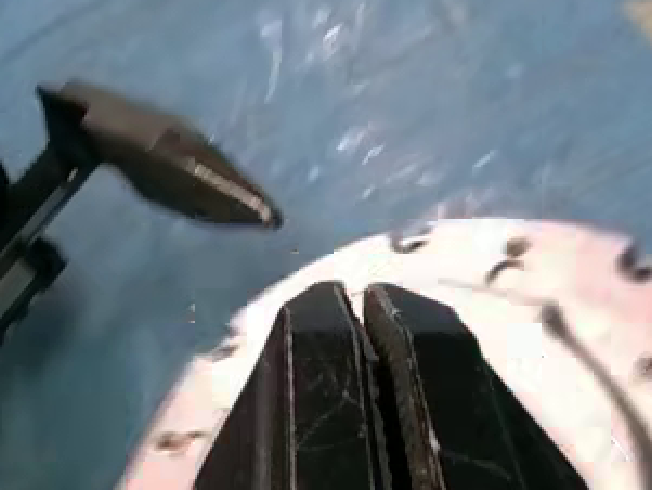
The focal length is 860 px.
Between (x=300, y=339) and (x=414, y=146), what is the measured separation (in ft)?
0.472

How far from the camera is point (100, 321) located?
0.740 ft

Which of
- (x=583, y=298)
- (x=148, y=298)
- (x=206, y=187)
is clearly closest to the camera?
(x=583, y=298)

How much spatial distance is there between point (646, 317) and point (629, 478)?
1.10 inches

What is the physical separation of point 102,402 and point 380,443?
0.150 m

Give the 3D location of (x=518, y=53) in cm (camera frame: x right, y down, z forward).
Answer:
(4.8, -4.9, 22.0)

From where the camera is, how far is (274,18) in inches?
11.29

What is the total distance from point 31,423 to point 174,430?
9.9 centimetres

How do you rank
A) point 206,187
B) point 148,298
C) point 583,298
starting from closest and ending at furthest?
point 583,298
point 206,187
point 148,298

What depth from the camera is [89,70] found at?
330 mm

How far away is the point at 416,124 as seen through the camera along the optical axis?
22.0 centimetres

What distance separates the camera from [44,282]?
0.702ft

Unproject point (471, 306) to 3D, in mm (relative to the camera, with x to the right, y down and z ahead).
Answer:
(20, 9, 122)

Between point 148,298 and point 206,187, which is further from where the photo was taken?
point 148,298

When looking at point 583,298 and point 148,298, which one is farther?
point 148,298

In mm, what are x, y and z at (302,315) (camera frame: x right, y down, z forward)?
(-2, 7, 83)

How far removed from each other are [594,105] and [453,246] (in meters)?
0.079

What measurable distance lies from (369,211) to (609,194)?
0.182ft

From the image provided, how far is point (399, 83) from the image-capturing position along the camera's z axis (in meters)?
0.234

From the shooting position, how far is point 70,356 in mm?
223

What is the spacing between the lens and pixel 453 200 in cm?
19.8

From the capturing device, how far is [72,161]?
20.5cm

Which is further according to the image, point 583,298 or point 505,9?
point 505,9
